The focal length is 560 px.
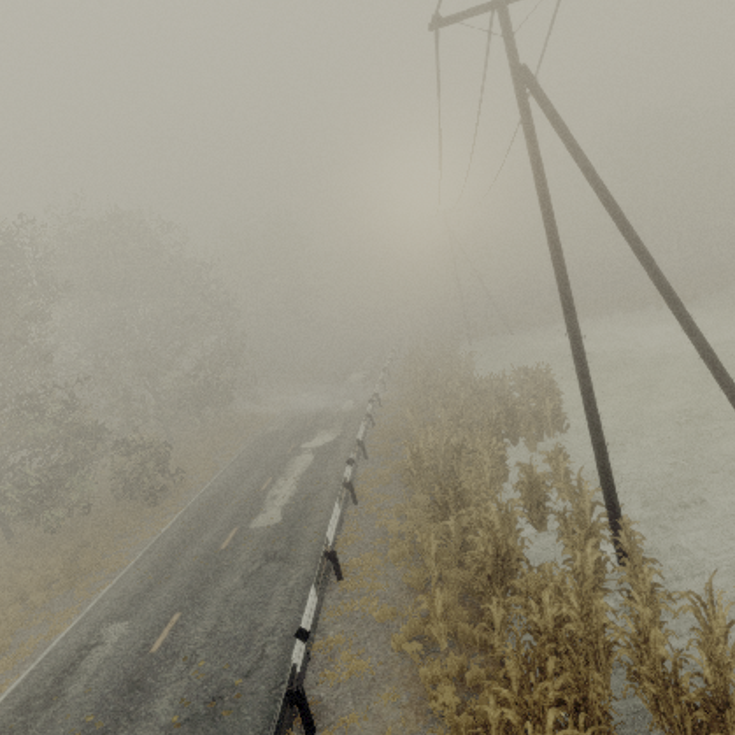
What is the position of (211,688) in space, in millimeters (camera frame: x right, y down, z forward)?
(-3144, 6336, 11259)

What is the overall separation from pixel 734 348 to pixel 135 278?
33.4 metres

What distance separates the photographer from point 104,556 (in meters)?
20.8

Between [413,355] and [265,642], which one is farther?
[413,355]

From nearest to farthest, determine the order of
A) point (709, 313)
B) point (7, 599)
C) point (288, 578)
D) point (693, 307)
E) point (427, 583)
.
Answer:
1. point (427, 583)
2. point (288, 578)
3. point (7, 599)
4. point (709, 313)
5. point (693, 307)

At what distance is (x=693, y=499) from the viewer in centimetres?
1540

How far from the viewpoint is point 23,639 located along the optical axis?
15778 mm

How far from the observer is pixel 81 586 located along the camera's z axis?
18.2 metres

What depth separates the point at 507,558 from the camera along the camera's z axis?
12.6 meters

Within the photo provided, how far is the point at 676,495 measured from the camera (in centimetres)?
1580

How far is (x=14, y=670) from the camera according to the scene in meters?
14.2

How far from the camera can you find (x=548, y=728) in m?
7.37

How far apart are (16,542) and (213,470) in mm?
9389

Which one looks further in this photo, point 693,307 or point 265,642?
point 693,307

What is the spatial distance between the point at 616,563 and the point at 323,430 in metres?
19.4

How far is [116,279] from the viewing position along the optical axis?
3310 cm

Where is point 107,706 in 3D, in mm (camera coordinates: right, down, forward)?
(-5312, 6847, 11385)

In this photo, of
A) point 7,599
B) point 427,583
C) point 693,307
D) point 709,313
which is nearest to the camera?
point 427,583

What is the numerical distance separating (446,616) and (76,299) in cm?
3321

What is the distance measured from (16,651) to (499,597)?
13.2 metres

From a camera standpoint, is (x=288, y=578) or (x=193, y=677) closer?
(x=193, y=677)
